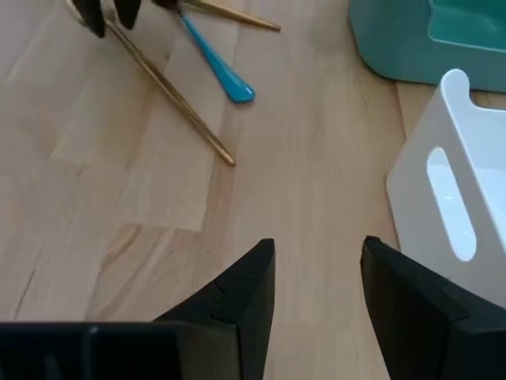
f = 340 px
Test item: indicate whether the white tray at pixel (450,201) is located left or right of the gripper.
The white tray at pixel (450,201)? right.
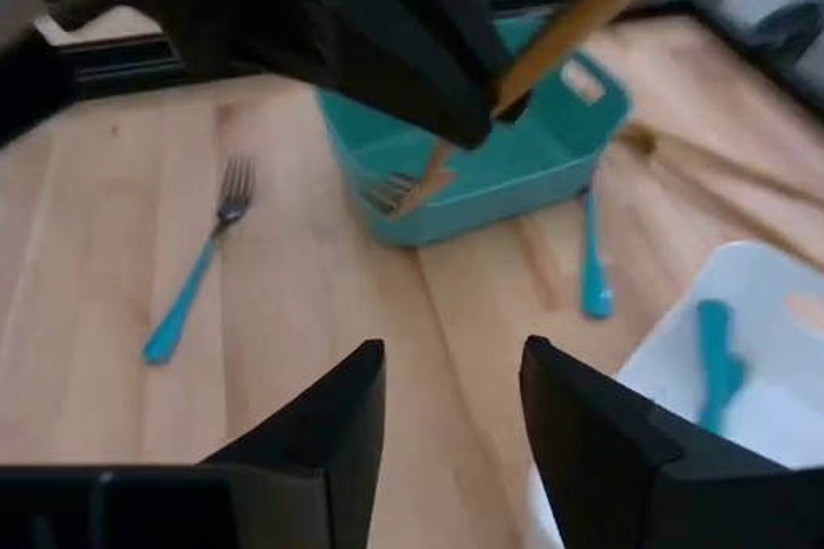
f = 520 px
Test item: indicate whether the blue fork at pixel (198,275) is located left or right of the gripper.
The blue fork at pixel (198,275)? left.
